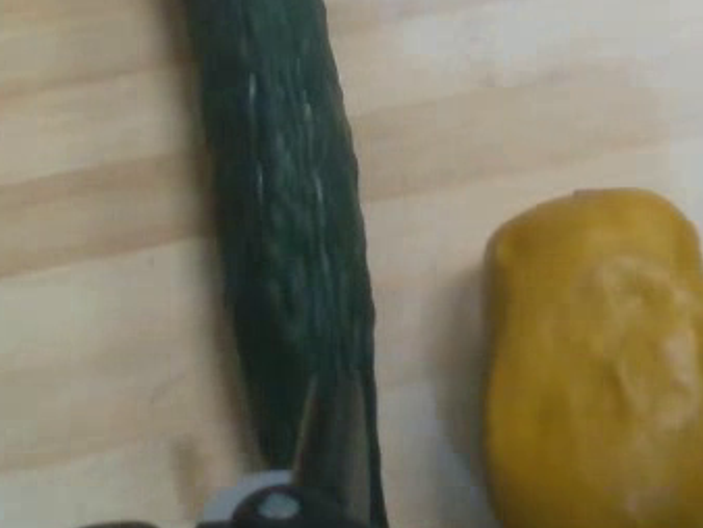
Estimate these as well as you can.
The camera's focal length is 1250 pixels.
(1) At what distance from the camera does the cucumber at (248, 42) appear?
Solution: Somewhere near 29.9 cm.
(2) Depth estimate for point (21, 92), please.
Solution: Estimated at 33.2 cm.
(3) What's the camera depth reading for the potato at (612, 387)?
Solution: Close to 26.6 cm.
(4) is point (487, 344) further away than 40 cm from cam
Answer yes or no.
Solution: no
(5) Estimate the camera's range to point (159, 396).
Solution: 31.4 cm, roughly.
